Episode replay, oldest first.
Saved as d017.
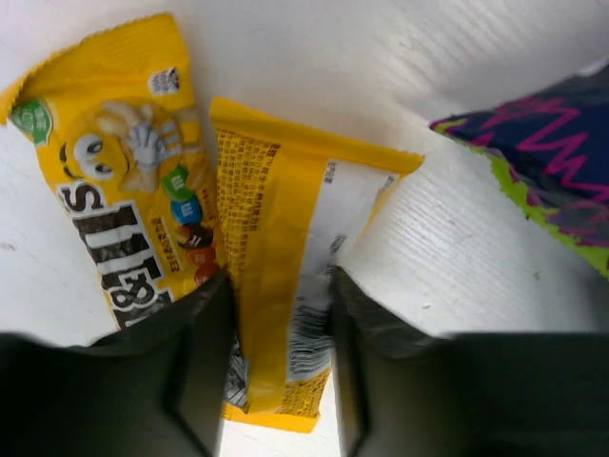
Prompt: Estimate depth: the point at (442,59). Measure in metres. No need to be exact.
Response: 0.11

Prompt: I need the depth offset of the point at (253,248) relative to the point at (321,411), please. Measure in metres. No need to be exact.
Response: -0.08

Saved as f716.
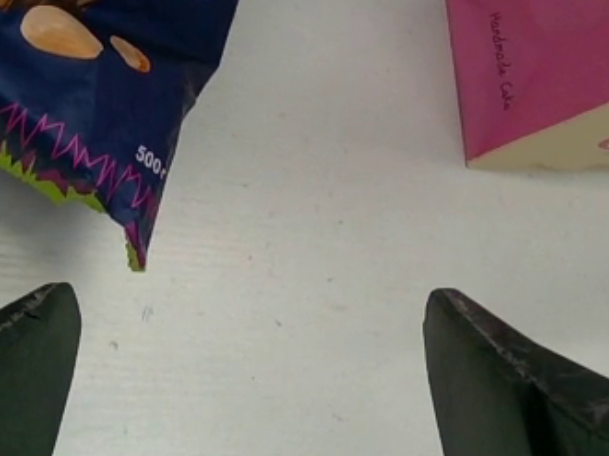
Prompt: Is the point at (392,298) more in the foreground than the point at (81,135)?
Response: No.

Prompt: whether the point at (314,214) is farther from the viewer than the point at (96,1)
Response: Yes.

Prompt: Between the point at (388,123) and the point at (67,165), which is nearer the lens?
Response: point at (67,165)

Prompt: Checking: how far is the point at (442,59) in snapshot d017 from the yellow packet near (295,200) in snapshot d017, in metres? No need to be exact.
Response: 0.06

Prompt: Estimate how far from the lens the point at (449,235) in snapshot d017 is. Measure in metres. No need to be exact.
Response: 0.14

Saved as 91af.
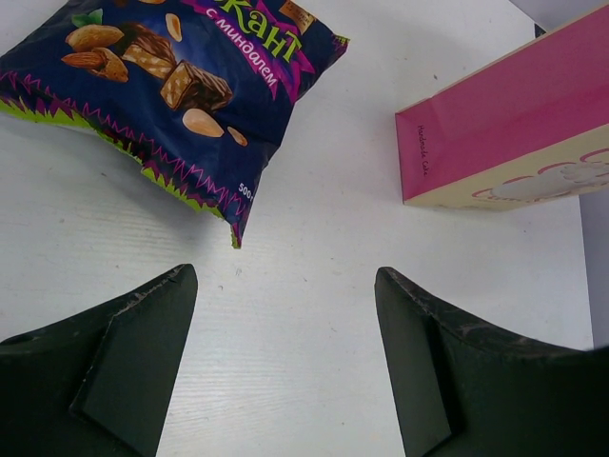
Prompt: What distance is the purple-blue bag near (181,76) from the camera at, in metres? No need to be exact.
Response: 0.24

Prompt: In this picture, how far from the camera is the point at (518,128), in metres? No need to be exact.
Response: 0.32

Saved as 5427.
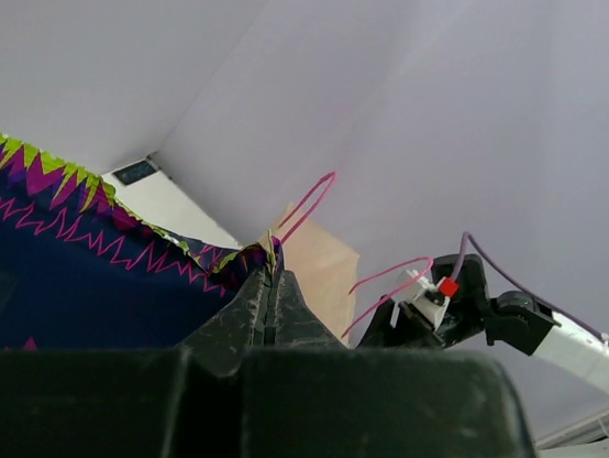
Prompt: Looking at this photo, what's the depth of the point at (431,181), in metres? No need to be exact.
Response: 0.79

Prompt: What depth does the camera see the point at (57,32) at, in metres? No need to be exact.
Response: 0.39

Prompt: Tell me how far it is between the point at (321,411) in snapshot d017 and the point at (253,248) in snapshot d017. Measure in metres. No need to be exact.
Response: 0.13

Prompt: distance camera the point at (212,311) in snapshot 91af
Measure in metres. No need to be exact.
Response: 0.30

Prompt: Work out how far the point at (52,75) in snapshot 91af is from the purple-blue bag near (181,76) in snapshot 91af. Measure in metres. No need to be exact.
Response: 0.07

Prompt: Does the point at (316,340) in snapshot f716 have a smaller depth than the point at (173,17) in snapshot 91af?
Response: No.

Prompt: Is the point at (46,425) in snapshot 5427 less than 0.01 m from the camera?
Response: No.

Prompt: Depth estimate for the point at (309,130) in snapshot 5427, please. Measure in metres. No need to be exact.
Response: 0.81

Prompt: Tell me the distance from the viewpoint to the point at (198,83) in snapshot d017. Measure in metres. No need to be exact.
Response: 0.12

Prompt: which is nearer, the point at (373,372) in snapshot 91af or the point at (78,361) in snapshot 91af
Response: point at (78,361) in snapshot 91af

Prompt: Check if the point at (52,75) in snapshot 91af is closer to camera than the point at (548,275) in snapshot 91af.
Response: Yes.

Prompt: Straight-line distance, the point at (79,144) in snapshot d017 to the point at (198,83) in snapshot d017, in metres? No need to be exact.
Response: 0.04

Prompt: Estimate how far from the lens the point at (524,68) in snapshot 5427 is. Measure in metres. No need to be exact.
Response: 0.68

